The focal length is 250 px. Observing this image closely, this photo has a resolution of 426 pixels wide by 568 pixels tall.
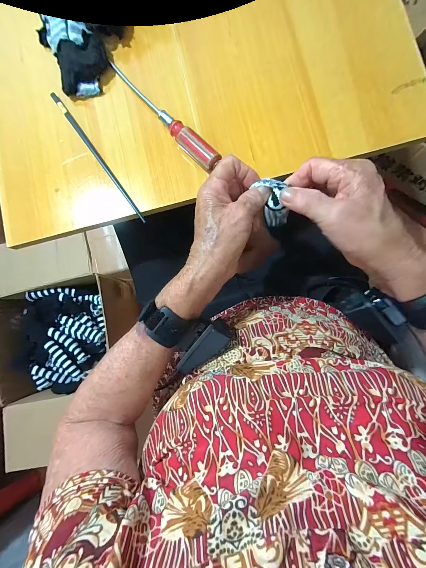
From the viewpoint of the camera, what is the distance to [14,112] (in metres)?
0.362

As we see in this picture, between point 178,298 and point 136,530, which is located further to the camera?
point 178,298

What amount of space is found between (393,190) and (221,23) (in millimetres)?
668

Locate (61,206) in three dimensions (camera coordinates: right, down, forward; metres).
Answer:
(-0.212, -0.109, 0.343)

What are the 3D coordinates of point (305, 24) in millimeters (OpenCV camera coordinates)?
(123, -346, 326)

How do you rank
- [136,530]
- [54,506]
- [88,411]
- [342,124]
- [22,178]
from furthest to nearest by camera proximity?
[22,178] > [342,124] > [88,411] > [54,506] > [136,530]

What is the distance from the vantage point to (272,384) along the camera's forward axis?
0.220 meters

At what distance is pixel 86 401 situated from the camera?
0.244m

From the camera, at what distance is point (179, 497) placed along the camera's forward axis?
6.70 inches

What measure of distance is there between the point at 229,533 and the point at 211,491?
0.025 m

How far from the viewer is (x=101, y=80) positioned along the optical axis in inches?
13.73

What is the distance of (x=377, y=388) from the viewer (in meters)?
0.205

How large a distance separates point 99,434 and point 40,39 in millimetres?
541

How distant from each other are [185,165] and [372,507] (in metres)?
0.371

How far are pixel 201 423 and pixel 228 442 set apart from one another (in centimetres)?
2.8

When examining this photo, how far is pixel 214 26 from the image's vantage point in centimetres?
34.1

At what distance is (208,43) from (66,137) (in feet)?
0.784

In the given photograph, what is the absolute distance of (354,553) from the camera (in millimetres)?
129

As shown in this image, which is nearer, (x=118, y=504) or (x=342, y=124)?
(x=118, y=504)

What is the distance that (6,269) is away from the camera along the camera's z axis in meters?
0.616

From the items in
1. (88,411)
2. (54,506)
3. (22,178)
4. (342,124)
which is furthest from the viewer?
(22,178)

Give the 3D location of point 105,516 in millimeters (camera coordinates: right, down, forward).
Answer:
(-72, 157, 165)
